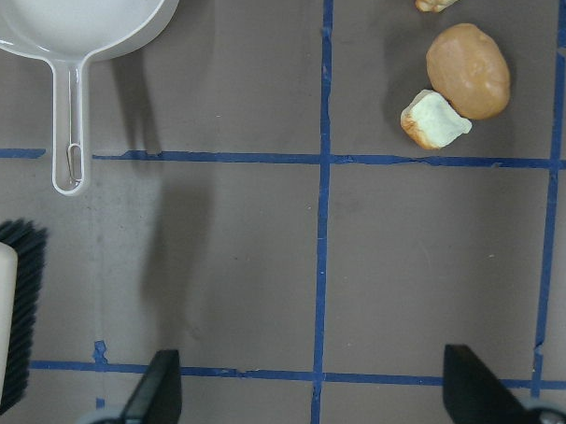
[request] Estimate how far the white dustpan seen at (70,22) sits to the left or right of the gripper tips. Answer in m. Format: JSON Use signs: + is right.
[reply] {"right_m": -0.228}
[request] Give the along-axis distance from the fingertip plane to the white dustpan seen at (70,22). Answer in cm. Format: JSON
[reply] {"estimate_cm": 31.7}
